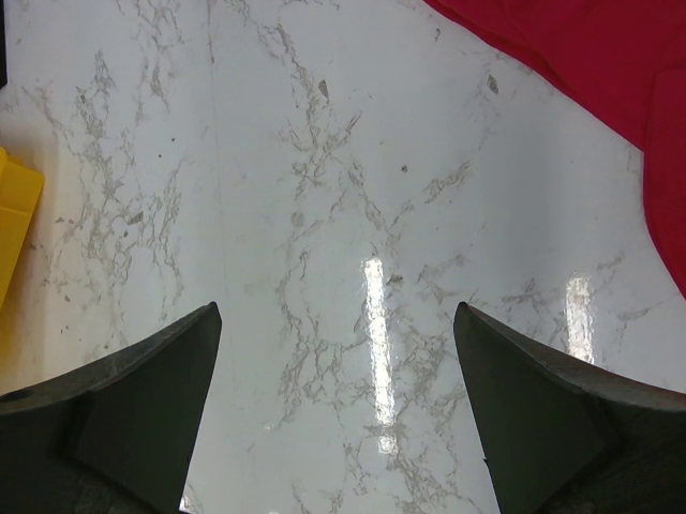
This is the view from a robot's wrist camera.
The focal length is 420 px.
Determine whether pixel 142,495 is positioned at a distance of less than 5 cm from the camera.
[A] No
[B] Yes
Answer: [A]
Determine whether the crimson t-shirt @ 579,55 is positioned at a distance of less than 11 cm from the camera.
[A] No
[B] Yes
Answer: [A]
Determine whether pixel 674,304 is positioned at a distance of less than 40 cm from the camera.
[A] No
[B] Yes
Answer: [B]
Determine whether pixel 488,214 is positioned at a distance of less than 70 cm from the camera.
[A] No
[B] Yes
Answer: [B]
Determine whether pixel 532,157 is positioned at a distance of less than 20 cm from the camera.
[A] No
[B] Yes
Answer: [A]
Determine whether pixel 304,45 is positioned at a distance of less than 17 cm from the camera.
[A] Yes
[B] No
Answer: [B]
